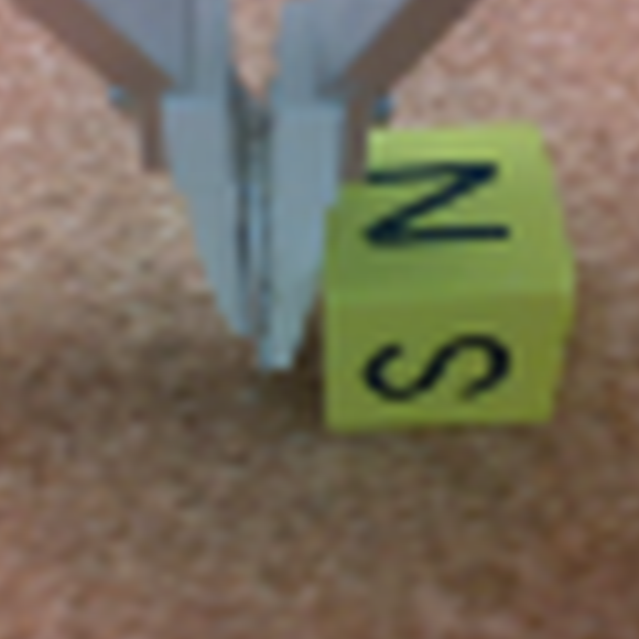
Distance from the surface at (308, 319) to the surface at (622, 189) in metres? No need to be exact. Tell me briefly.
Best guess: 0.07 m.
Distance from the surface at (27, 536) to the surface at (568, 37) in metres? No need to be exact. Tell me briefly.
Best guess: 0.15 m.
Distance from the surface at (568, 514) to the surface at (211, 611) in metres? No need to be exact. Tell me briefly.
Best guess: 0.05 m.
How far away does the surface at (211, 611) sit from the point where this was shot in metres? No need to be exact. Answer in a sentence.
That's 0.16 m.
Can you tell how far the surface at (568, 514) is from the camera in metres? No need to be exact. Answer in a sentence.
I'd say 0.17 m.
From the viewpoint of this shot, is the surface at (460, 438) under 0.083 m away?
nope
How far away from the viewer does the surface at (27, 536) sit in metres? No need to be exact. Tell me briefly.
Approximately 0.17 m.
